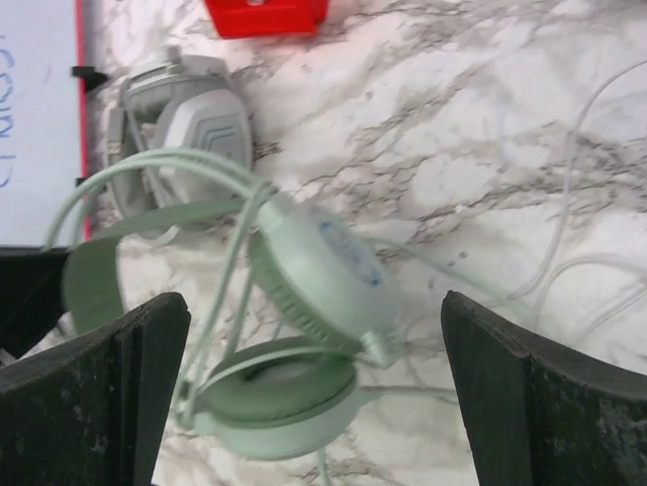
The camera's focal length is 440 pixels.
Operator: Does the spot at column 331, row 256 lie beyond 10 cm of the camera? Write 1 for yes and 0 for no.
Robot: 1
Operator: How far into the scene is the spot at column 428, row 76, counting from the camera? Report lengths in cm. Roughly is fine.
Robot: 37 cm
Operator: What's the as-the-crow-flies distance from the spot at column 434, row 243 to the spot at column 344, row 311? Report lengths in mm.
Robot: 153 mm
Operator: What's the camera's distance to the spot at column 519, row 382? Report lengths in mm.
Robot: 88 mm
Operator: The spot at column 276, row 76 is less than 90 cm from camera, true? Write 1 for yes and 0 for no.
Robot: 1
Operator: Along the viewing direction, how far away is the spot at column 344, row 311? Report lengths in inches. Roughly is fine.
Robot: 9 in
